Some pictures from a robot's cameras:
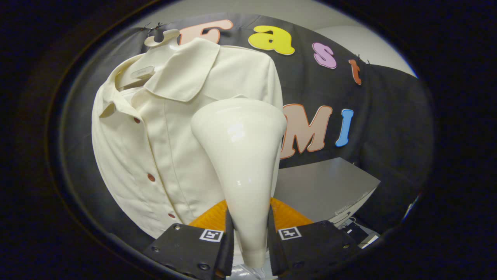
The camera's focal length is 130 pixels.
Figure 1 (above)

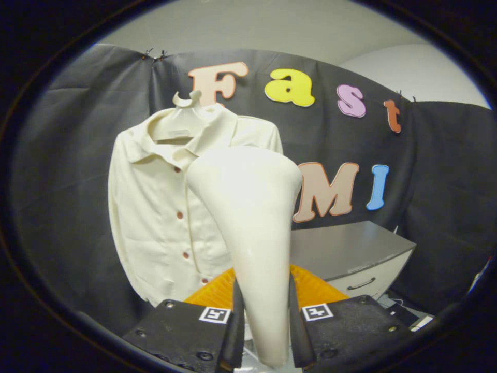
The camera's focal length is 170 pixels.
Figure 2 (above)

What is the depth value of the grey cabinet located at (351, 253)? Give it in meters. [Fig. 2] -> 0.401 m
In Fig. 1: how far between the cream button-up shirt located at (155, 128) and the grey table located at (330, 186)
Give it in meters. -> 0.507 m
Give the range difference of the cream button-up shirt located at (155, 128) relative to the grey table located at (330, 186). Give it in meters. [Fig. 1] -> -0.238 m
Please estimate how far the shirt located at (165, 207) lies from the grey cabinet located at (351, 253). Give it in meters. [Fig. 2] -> 0.518 m
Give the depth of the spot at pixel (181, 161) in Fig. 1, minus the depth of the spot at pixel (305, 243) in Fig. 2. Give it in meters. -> -0.349 m
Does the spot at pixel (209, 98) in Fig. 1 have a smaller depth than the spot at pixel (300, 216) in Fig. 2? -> yes
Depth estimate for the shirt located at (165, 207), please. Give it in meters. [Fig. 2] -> 0.313 m
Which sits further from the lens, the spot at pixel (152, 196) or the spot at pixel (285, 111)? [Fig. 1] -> the spot at pixel (285, 111)
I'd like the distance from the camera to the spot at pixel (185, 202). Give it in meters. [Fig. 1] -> 0.169 m
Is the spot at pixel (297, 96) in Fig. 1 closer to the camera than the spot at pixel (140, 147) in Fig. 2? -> no
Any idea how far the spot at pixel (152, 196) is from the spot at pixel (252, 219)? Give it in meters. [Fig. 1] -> 0.188 m
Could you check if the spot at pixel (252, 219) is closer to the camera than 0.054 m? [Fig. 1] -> no
